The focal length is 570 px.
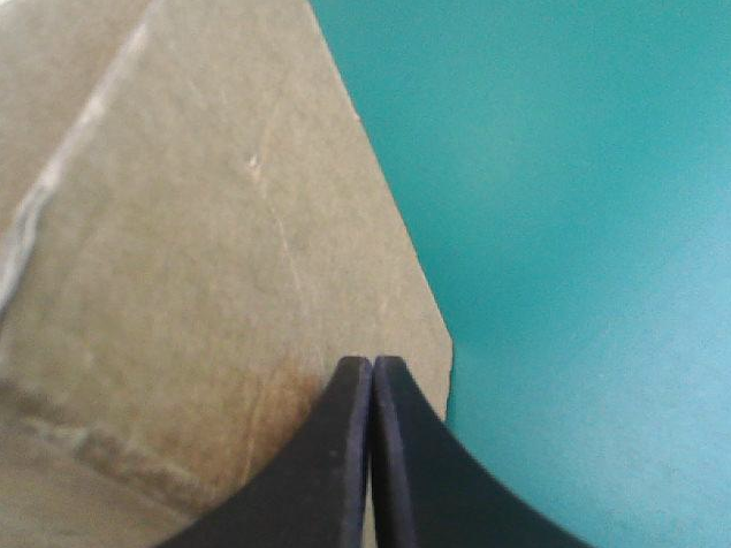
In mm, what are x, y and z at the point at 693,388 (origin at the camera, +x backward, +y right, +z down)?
(-196, 111, 39)

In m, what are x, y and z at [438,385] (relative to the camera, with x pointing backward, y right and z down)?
(-0.214, 0.027, 0.041)

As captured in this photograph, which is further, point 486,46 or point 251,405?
point 486,46

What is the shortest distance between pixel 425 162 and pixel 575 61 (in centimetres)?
8.3

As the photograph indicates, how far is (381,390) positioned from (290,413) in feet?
0.072

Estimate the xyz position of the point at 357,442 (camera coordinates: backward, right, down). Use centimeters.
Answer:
(-8.6, -0.1, 2.5)

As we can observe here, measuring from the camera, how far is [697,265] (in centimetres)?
21.0

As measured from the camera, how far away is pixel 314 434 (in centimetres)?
8.8

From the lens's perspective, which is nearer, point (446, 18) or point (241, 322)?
point (241, 322)

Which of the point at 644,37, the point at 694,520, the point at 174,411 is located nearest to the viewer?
the point at 174,411

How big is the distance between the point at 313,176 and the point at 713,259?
6.36 inches

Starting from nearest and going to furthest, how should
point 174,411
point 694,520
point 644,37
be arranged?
point 174,411, point 694,520, point 644,37

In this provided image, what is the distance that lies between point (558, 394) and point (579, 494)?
34 mm

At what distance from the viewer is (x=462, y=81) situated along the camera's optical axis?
285mm

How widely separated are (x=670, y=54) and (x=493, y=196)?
97 mm

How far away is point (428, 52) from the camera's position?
0.989ft

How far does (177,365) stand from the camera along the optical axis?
0.086 m

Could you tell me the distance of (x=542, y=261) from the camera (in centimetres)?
23.4

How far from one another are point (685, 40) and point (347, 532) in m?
0.264

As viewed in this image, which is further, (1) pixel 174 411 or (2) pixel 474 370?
(2) pixel 474 370

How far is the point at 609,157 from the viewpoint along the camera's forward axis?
0.240m

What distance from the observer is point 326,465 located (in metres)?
0.079

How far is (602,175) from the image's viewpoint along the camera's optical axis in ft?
0.780
